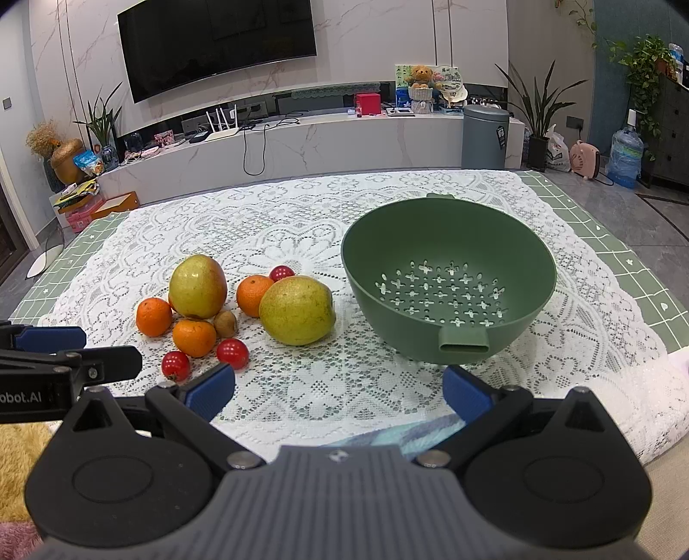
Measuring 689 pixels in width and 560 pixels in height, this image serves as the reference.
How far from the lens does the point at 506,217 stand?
1.015ft

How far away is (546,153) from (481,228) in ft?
6.410

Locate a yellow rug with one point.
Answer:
(17, 455)

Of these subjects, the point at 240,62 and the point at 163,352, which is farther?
the point at 240,62

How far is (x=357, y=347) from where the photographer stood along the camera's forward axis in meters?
0.300

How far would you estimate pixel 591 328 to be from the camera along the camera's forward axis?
0.274 meters

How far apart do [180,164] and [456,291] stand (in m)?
1.920

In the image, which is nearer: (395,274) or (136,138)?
(395,274)

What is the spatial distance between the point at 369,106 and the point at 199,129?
3.625ft

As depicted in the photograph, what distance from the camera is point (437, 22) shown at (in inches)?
53.36

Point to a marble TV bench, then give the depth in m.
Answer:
[301, 141], 1.659 m

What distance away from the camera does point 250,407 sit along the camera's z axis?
262mm

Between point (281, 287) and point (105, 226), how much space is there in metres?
0.655

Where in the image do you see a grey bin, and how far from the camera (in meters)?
[485, 136], 1.384 meters

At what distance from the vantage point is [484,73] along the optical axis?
154.5cm

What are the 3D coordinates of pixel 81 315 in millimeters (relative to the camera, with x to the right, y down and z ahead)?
(-402, 41, 383)

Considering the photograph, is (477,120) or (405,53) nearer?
(477,120)

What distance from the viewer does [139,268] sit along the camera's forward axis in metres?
0.462

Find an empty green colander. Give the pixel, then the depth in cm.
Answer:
[448,275], 36.6 cm

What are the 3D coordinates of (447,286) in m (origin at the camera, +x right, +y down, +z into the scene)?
(0.123, -0.004, 0.355)

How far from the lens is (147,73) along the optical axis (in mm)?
1420

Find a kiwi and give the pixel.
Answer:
(225, 324)
